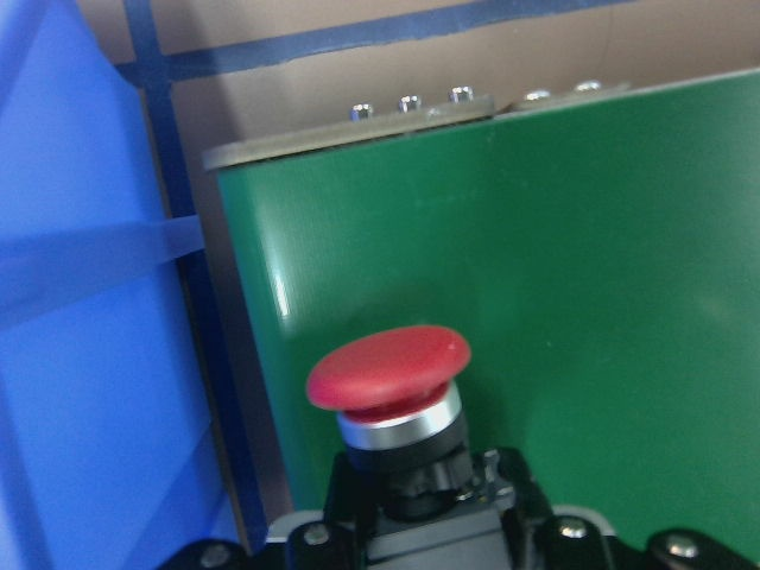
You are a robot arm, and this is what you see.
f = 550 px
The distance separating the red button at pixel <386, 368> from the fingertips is 5 centimetres.
